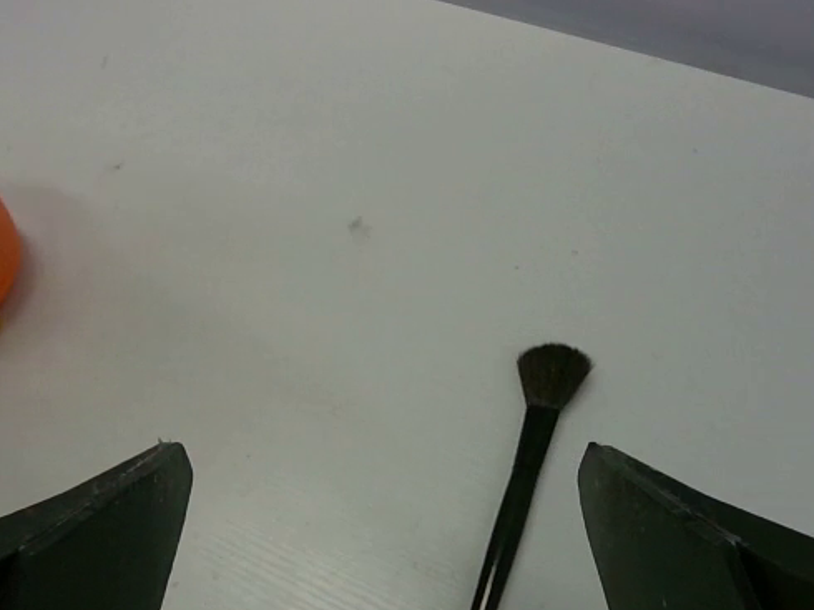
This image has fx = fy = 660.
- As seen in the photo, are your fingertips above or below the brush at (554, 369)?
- below
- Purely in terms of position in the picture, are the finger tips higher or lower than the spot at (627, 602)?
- higher
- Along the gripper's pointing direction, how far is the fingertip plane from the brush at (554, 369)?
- 6.0 inches
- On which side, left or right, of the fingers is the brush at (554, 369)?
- right
